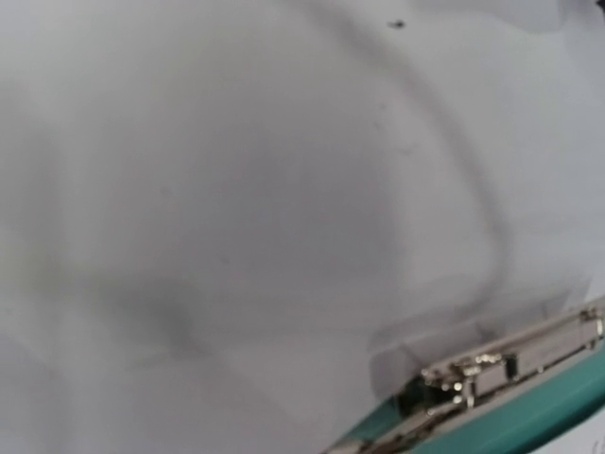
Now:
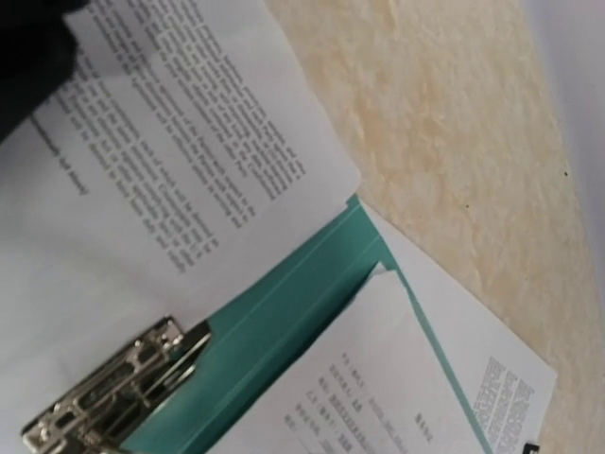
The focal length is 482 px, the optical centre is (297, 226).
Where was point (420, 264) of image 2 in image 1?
out of view
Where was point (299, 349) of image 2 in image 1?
out of view
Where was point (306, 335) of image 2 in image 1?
out of view
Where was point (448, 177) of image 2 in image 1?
out of view
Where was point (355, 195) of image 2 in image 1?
out of view
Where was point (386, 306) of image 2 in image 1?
out of view
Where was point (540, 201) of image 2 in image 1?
out of view
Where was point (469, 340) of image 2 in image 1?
out of view
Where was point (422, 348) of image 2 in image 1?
out of view
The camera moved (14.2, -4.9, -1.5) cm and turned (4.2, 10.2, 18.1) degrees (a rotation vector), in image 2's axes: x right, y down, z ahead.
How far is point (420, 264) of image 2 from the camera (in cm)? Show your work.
Match in image 1: out of view, so can't triangulate
Depth ≈ 28.8 cm
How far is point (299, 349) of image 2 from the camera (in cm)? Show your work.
Match in image 1: out of view, so can't triangulate
Depth ≈ 22.5 cm
